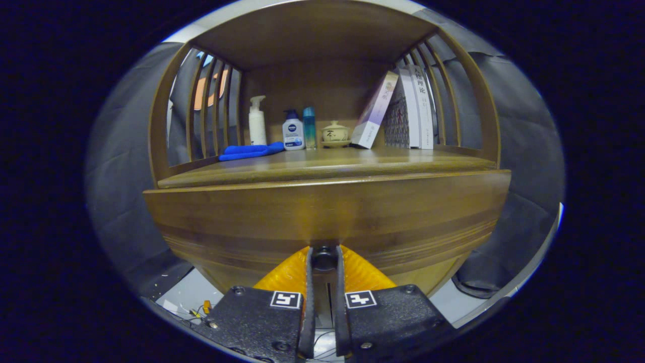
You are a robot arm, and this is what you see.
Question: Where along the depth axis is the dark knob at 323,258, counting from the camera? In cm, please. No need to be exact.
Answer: I'd say 13cm.

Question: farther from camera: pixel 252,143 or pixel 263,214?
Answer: Pixel 252,143, I'd say.

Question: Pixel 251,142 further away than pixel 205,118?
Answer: Yes.

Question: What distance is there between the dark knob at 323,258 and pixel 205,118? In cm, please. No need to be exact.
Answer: ~40cm

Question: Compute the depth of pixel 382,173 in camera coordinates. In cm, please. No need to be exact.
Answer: Looks like 14cm.

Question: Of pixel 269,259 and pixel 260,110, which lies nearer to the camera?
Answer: It's pixel 269,259.

